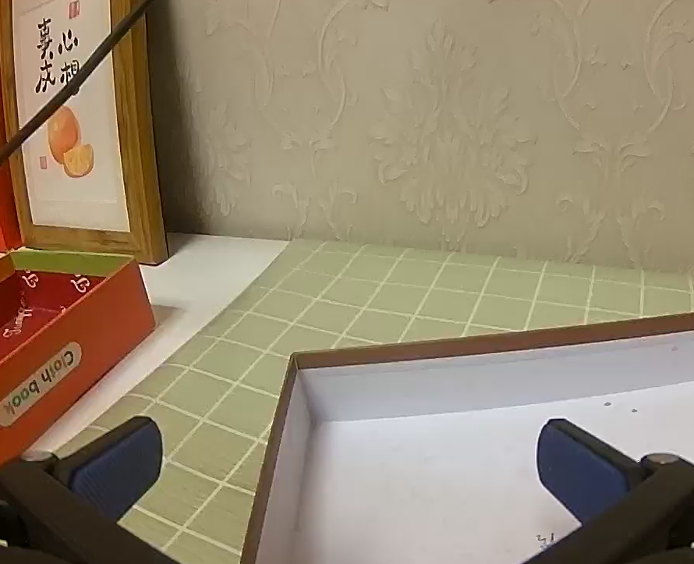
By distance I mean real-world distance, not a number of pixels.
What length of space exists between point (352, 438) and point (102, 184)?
0.398 meters

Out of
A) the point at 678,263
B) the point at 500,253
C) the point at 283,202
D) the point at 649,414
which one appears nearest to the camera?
the point at 649,414

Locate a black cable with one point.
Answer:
[118,30]

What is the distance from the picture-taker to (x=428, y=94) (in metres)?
0.448

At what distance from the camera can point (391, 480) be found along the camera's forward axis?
0.266 m

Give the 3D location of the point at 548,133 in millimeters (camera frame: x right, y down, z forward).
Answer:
(156, -115, 421)

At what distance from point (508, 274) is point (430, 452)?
0.185 m

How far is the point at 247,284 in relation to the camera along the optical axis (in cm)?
47.4

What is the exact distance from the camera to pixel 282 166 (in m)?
0.539

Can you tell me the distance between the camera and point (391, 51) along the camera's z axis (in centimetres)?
44.5

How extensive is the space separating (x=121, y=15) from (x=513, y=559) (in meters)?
0.520

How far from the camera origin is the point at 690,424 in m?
0.259

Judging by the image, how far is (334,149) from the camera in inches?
20.01

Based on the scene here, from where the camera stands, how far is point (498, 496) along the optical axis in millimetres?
245

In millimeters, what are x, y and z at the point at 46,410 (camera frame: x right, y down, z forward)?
(-191, 81, 326)

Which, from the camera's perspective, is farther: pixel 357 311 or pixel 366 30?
pixel 366 30

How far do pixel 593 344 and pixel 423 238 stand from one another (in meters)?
0.250

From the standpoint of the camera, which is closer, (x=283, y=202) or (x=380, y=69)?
(x=380, y=69)
